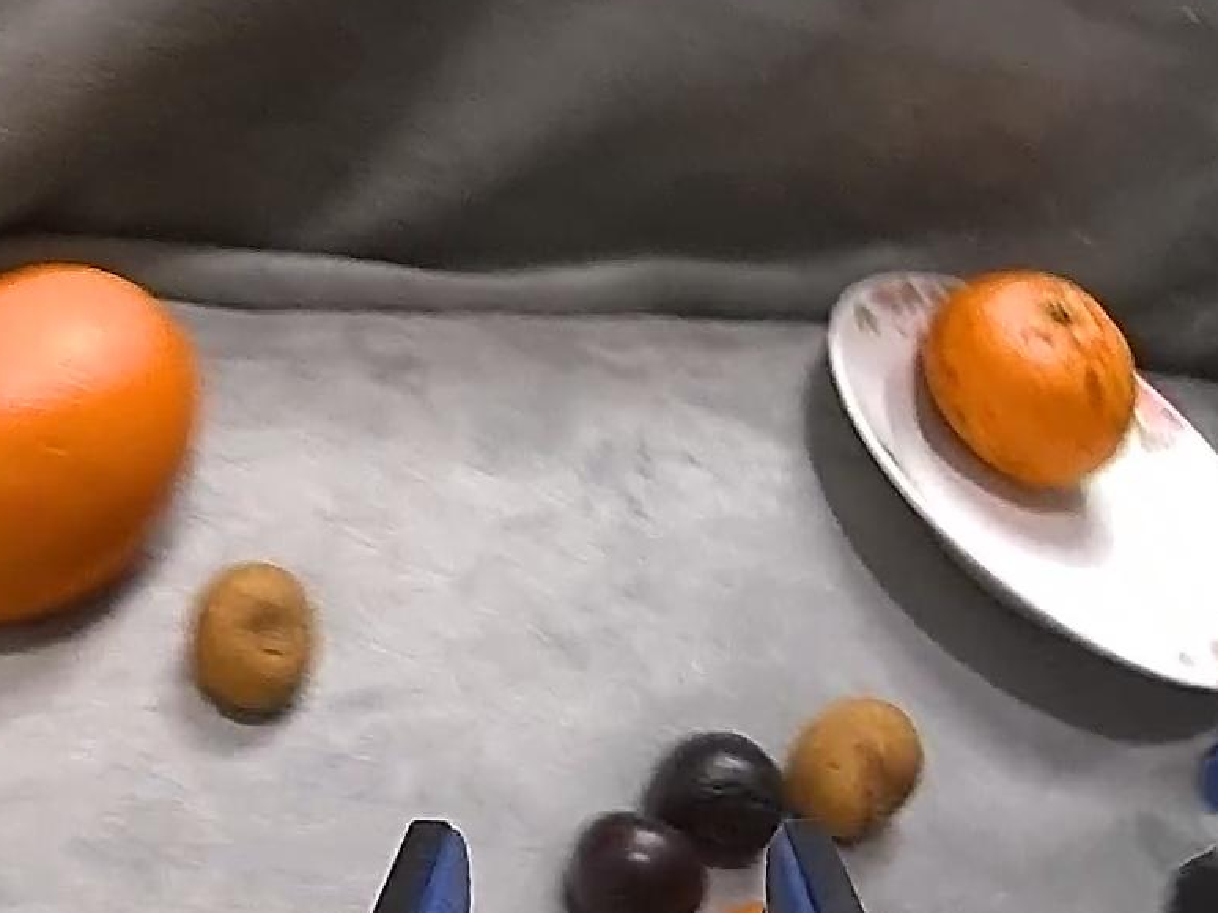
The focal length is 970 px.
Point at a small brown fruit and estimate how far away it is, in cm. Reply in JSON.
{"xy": [257, 620], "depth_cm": 16.6}
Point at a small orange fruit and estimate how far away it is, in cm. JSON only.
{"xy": [21, 450], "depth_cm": 14.2}
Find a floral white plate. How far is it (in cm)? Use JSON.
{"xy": [1157, 564], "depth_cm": 29.6}
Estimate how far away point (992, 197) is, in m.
0.319
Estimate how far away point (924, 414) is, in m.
0.301
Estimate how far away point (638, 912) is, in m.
0.161
